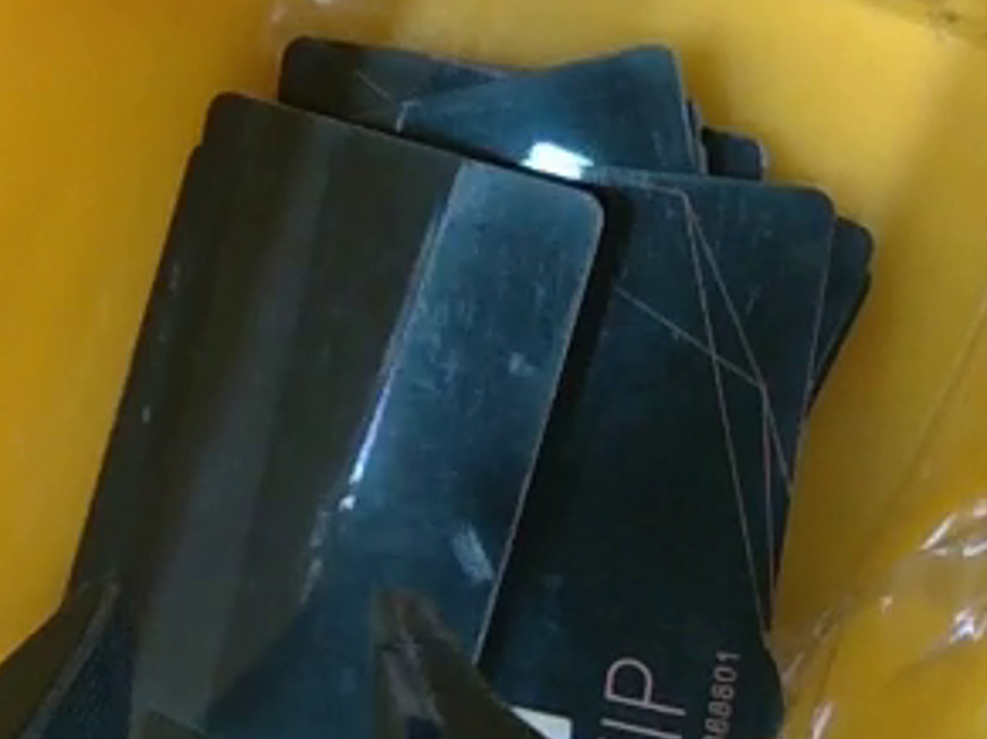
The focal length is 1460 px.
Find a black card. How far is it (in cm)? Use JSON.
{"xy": [378, 266], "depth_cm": 18.1}
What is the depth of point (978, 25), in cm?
16.5
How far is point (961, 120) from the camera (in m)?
0.168
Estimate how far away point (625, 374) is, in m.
0.175
